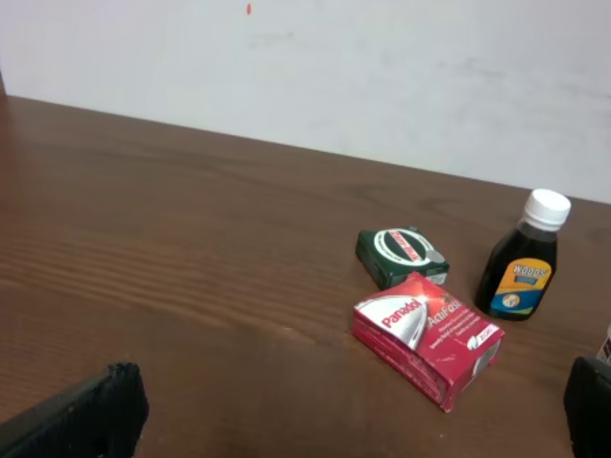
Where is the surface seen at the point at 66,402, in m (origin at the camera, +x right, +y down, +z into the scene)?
(-0.039, 0.028, 0.076)

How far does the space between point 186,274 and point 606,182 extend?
1.760 ft

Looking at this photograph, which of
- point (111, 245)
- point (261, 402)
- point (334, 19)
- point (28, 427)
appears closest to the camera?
point (28, 427)

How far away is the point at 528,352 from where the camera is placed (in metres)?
0.33

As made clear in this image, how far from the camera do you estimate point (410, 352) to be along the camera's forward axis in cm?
28.6

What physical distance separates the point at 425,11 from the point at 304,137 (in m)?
0.22

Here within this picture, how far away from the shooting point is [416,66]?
53.1 cm

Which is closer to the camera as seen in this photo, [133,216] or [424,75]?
[133,216]

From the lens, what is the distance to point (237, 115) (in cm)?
61.7

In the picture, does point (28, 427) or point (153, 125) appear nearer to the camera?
point (28, 427)

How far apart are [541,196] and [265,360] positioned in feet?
0.76

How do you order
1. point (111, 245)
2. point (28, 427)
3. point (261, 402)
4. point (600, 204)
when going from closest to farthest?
point (28, 427) < point (261, 402) < point (111, 245) < point (600, 204)

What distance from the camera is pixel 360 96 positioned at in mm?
565

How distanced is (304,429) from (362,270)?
0.17 m

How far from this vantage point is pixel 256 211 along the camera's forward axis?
47.2 centimetres

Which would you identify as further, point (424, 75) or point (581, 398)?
point (424, 75)

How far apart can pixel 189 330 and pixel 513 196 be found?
44.4 centimetres

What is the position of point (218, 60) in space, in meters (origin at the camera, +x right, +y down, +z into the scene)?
(-0.112, -0.217, 0.582)

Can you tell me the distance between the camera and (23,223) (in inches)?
16.50

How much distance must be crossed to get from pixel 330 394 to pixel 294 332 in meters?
0.06

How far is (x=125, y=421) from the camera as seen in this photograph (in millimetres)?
92

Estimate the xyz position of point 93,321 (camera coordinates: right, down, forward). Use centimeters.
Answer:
(-14.8, 6.5, 32.6)

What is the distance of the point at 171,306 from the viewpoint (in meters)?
0.34
